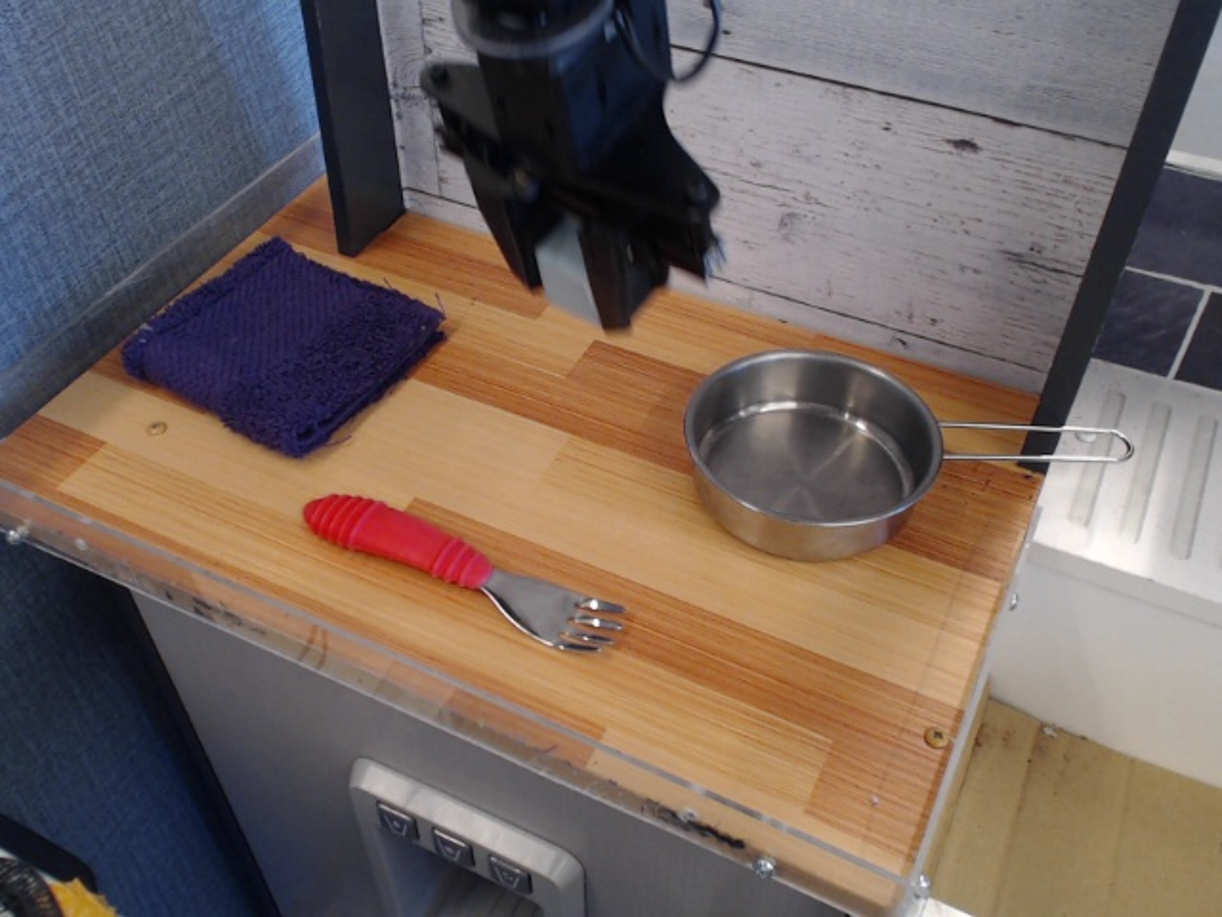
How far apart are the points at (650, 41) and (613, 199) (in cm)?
4.2
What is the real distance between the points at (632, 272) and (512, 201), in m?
0.045
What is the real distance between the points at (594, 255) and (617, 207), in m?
0.016
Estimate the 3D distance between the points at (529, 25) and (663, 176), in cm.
5.4
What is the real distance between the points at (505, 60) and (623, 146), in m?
0.049
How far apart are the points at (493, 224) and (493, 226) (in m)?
0.001
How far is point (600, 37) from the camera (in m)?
0.290
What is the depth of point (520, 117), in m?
0.306
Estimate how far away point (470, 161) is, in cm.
34.0
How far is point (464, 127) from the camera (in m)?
0.352
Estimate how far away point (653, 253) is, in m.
0.328
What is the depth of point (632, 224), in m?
0.319
